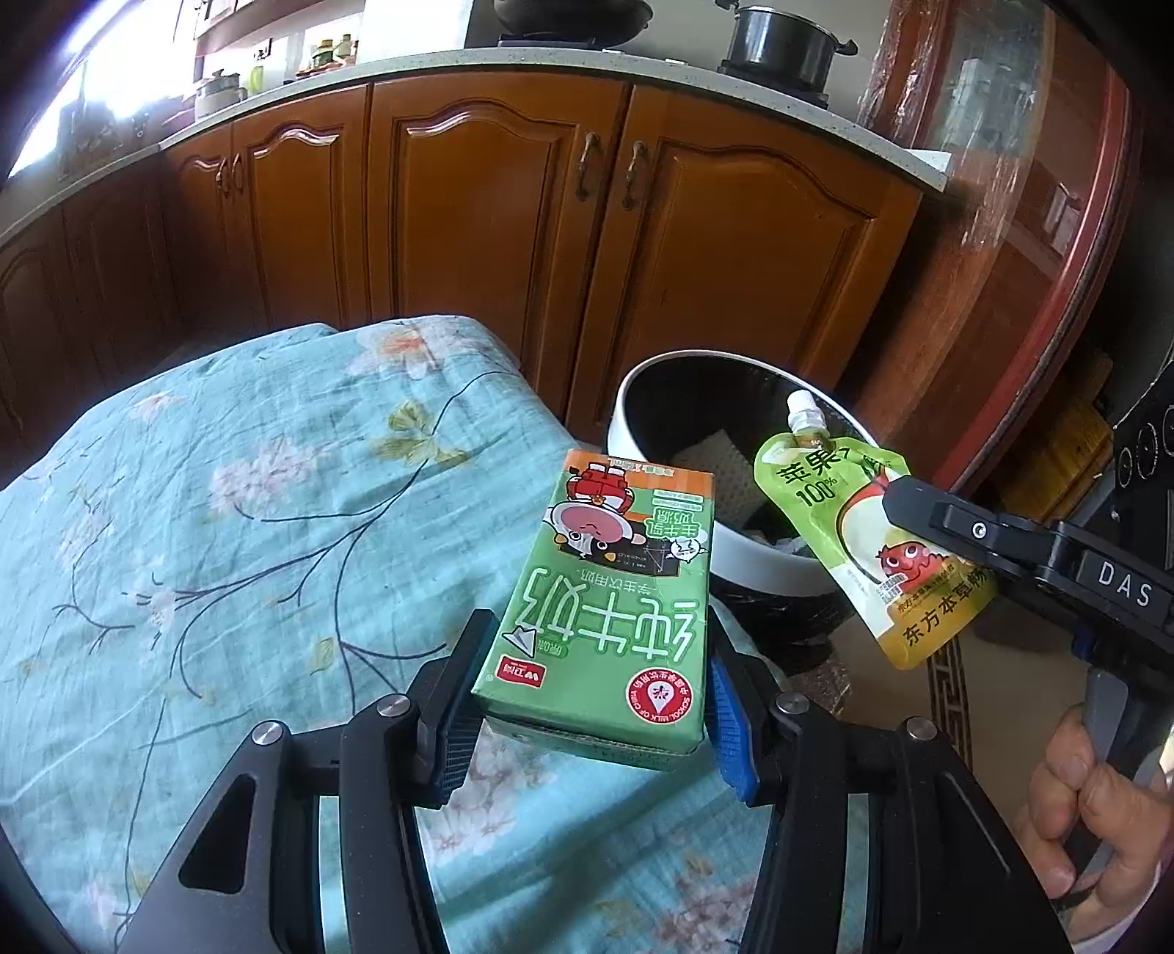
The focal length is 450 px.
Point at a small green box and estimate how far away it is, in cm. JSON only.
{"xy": [593, 667], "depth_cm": 9.2}
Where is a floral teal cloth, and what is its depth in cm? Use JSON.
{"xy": [279, 525], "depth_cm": 18.8}
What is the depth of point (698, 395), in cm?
31.6
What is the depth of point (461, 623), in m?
0.17
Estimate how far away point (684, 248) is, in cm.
56.3
